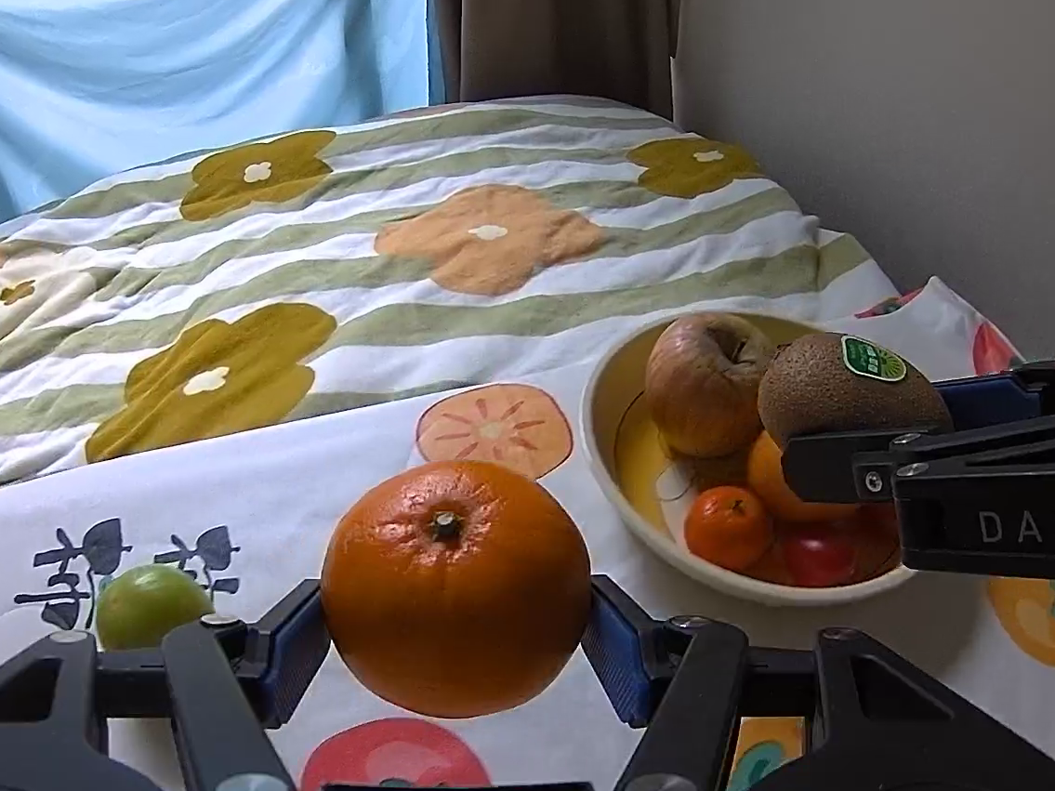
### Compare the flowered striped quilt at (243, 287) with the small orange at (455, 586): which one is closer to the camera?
The small orange.

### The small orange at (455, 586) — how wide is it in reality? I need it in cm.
Approx. 5.1 cm.

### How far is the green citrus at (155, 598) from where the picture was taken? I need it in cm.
Approx. 25.8 cm.

